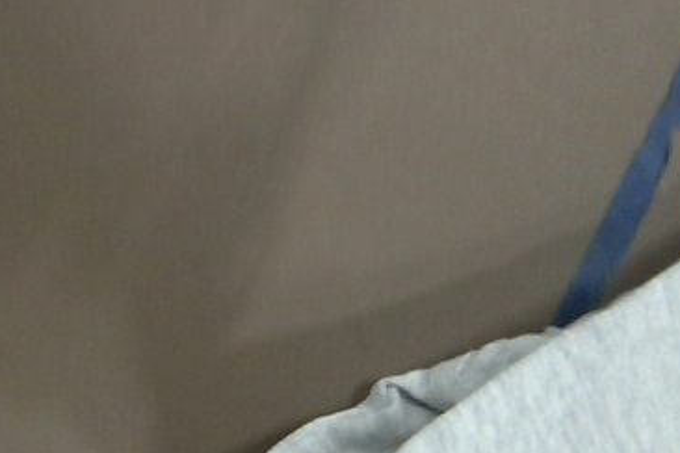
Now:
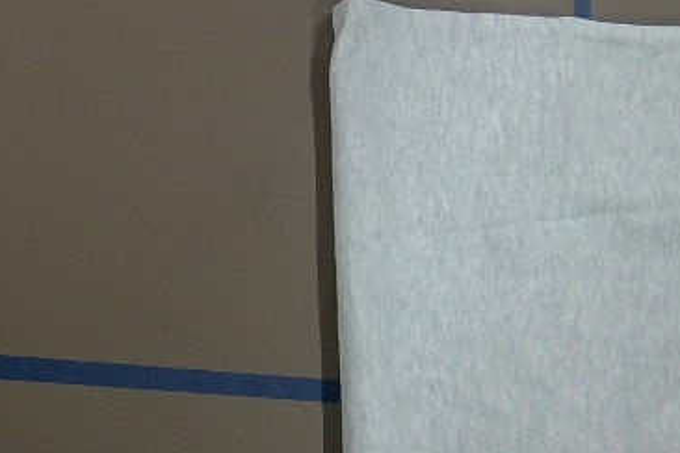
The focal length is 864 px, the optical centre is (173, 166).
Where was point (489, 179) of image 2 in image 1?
out of view
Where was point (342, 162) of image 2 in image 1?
out of view
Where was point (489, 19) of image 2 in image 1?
out of view
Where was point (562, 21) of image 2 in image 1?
out of view
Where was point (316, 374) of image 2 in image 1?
out of view
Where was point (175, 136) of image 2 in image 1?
out of view
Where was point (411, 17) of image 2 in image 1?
out of view
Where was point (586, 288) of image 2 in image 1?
out of view
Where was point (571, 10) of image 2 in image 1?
out of view
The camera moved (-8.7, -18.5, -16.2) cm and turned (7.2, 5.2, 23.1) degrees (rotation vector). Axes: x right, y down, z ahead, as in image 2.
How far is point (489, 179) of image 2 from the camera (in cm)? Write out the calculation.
Match in image 1: out of view, so can't triangulate
Depth: about 42.5 cm
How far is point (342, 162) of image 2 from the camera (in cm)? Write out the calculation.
Match in image 1: out of view, so can't triangulate
Depth: about 41.2 cm
